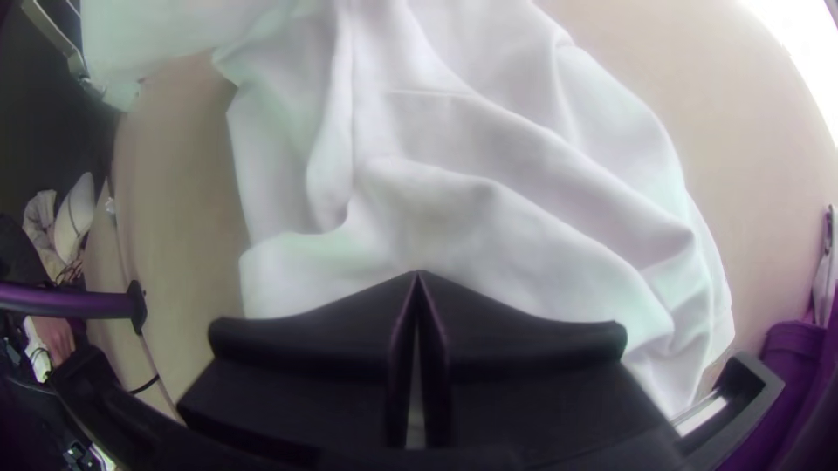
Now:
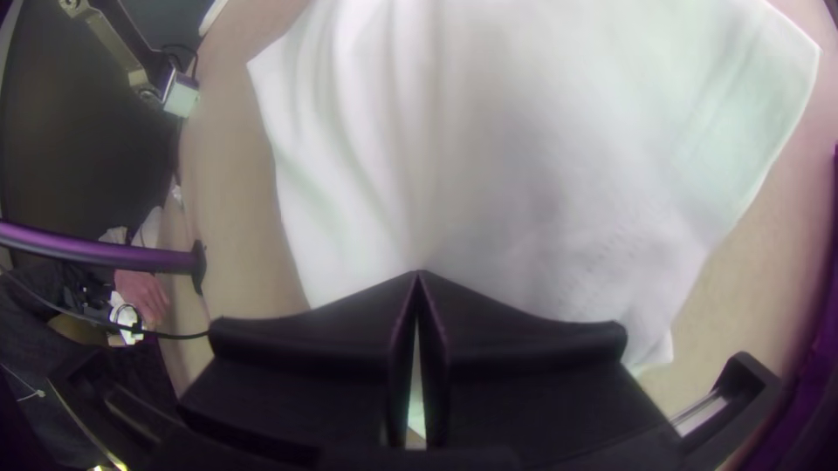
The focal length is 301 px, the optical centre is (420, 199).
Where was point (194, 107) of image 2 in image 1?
[135, 102]
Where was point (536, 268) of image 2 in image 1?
hidden
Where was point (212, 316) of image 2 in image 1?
[156, 363]
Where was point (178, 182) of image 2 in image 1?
[111, 194]
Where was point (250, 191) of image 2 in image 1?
[196, 260]
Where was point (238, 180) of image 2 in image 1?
[181, 239]
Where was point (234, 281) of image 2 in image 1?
[182, 345]
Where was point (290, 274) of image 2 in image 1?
hidden
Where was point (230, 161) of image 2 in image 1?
[171, 208]
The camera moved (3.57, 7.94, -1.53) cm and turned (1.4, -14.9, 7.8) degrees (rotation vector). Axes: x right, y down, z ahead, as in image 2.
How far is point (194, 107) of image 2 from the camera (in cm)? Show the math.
In image 1: (135, 102)
Lens distortion: too large to triangulate
Depth by eye ≈ 40.2 cm
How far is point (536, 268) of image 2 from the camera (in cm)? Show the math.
In image 1: hidden, so can't triangulate
Depth by eye ≈ 11.8 cm
